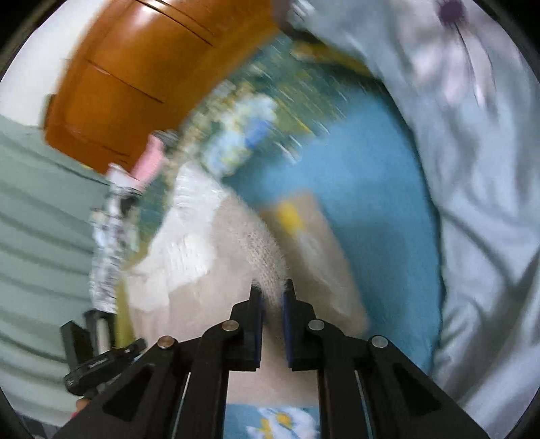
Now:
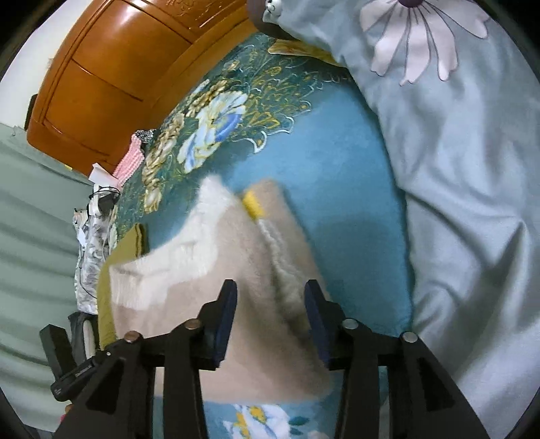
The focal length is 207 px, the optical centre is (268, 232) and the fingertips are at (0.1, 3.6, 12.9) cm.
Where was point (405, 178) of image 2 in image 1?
[441, 196]
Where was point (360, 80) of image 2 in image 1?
[397, 94]
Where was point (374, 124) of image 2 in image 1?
[407, 139]
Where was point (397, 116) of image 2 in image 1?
[434, 135]
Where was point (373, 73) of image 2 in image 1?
[411, 89]
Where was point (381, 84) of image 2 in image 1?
[418, 101]
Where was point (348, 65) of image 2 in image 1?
[384, 77]
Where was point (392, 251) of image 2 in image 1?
[424, 266]
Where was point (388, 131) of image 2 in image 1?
[425, 149]
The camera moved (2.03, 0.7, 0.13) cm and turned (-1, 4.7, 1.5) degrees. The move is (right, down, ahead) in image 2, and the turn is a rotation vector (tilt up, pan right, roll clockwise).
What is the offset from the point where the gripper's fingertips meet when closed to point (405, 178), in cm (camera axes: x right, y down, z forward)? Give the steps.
In image 1: (441, 196)
Lens distortion: noticeable, but triangulation still works here
With the camera's turn undone = (441, 196) rotated by (1, -4.7, -1.5) degrees = (413, 191)
Disparity in y = 191 - 178 = 13 px
Pixels from centre = 191 - 232 = -41 px
Depth = (focal length · move down - pixels from centre · move ahead) / disparity = (207 · 0.7 - (-41) · 0.13) / 13 = (144.9 - (-5.33)) / 13 = 150.23 / 13 = 11.6 cm
Right of the camera ≈ 9.4 cm
Down from the camera ≈ -3.7 cm
From the fingertips = (right, down, depth) - fingertips = (9.4, -3.7, 11.6) - (0.1, 3.6, 12.9) = (9.3, -7.3, -1.3) cm
Between the fingers? no
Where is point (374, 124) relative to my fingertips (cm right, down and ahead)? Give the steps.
In image 1: (407, 139)
Lens distortion: too large to triangulate
Estimated depth ≈ 17.5 cm
Right of the camera ≈ 11.0 cm
Down from the camera ≈ -11.3 cm
From the fingertips = (right, down, depth) - fingertips = (11.0, -11.3, 17.5) - (0.1, 3.6, 12.9) = (10.9, -14.9, 4.6) cm
Between the fingers? no
